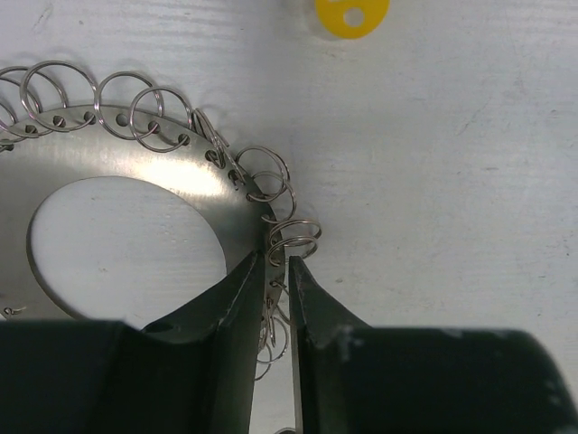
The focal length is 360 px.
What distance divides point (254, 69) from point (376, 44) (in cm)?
4.4

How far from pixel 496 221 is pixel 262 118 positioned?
0.115 metres

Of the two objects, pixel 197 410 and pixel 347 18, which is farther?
pixel 347 18

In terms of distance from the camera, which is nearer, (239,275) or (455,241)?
(239,275)

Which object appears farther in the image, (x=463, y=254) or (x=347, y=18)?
(x=463, y=254)

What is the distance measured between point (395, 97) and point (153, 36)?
0.089m

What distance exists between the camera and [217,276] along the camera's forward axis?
168 mm

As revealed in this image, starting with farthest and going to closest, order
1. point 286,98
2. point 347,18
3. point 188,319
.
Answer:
1. point 286,98
2. point 347,18
3. point 188,319

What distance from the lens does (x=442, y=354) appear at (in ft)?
0.105

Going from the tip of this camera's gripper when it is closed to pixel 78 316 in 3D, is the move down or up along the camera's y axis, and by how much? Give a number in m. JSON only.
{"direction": "down", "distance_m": 0.030}

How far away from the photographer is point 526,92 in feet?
0.442

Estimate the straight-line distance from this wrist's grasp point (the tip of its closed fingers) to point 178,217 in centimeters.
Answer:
4.6

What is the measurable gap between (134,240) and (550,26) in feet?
0.596

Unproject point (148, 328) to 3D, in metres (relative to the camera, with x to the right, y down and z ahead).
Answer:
(-0.029, 0.022, 0.074)

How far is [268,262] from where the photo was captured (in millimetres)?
163

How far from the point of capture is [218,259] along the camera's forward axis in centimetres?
16.4

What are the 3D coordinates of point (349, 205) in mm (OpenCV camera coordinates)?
(27, -7, 154)

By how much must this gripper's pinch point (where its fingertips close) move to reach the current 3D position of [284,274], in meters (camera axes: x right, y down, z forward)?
(0.004, 0.008, 0.016)

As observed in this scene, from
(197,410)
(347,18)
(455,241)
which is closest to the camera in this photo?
(197,410)

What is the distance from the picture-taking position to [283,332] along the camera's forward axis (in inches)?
7.35

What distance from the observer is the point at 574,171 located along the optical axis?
151 mm

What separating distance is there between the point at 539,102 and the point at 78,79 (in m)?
0.173

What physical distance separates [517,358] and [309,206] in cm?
12.3

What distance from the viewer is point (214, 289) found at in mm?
101

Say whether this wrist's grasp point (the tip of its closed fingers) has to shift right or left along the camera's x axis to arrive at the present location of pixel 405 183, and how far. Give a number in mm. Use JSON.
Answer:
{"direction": "right", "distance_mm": 55}

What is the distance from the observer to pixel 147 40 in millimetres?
121

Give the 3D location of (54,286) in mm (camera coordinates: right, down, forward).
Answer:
(-110, 31, 166)
